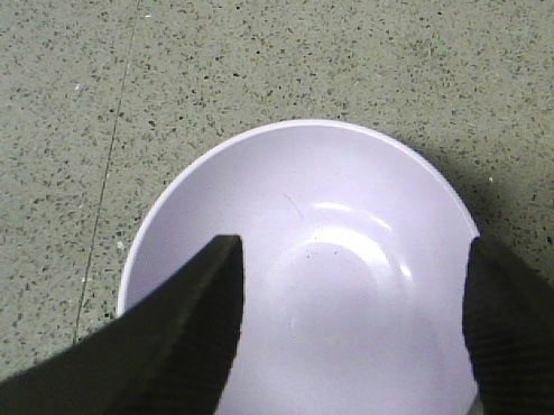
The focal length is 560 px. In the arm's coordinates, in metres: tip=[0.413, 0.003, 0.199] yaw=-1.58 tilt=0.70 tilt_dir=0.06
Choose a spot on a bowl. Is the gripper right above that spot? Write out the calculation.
Bowl: at (357, 233)
Where the gripper would land: (368, 302)
Error right in the image ≈ -0.005 m
Error up in the image ≈ 0.028 m
Image right, in the arm's axes = (cos(yaw), sin(yaw)) = (cos(-1.58), sin(-1.58)) = (-0.009, -1.000)
Image up, in the arm's axes = (-sin(yaw), cos(yaw)) = (1.000, -0.009)
Move = error right × image right + error up × image up = -0.005 × (-0.009, -1.000) + 0.028 × (1.000, -0.009) = (0.028, 0.005) m
Target = tip + move = (0.413, 0.003) + (0.028, 0.005) = (0.441, 0.008) m
Distance to move = √(0.028² + 0.005²) = 0.028 m
Lined up (within 0.02 m)? 0.028 ≥ 0.02, so no
